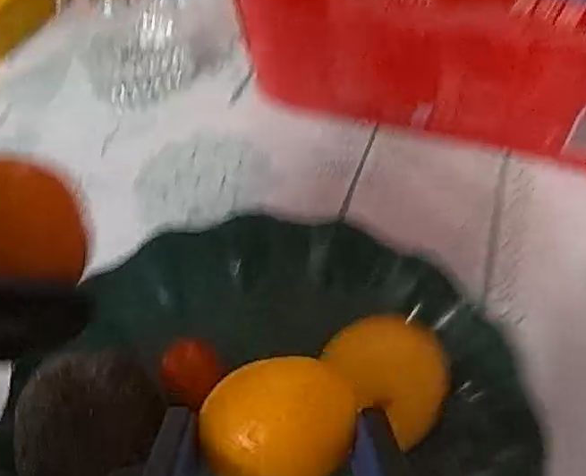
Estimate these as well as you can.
I'm trying to tell which is farther from the camera, the point at [488, 387] or the point at [579, 173].
[1] the point at [488, 387]
[2] the point at [579, 173]
[2]
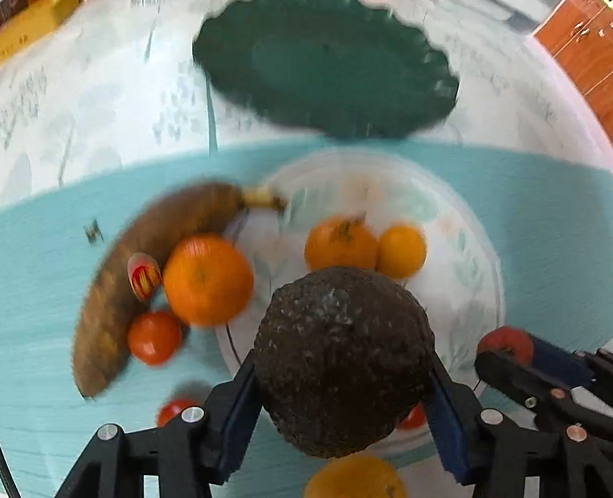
I'm trying to tell which is farther from the camera, the point at [116, 104] or the point at [479, 100].
[1] the point at [116, 104]
[2] the point at [479, 100]
[2]
